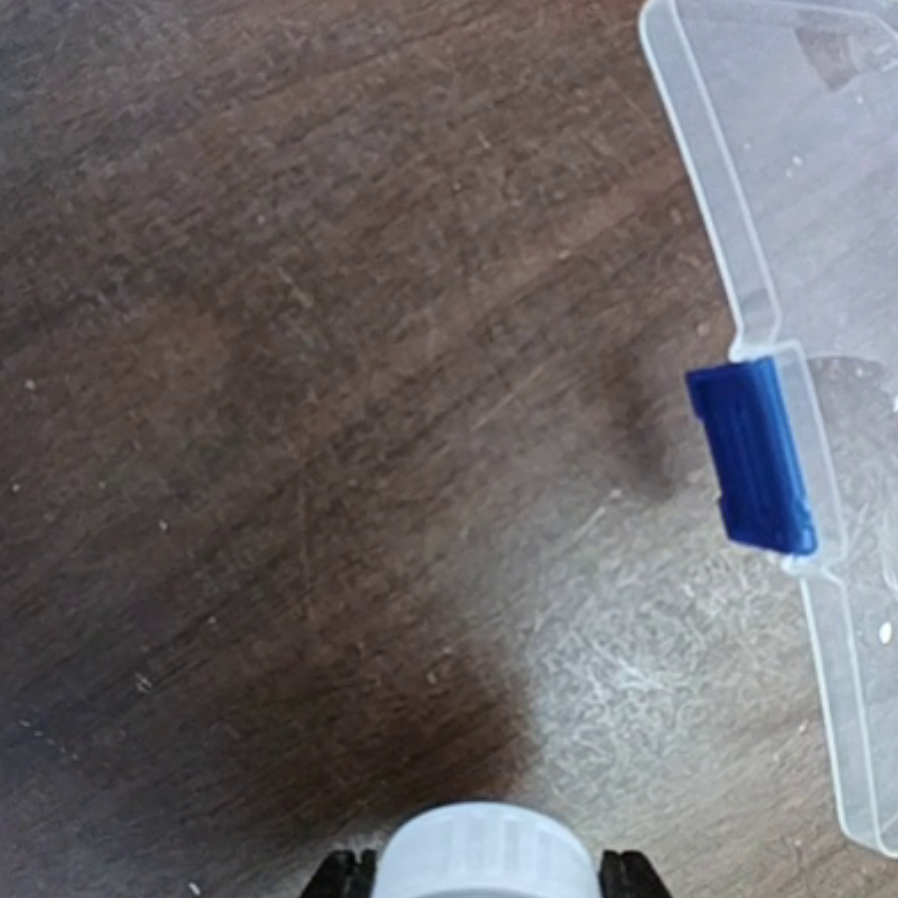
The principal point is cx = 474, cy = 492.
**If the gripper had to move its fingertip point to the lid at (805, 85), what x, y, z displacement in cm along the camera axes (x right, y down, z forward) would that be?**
(5.5, -12.3, 1.8)

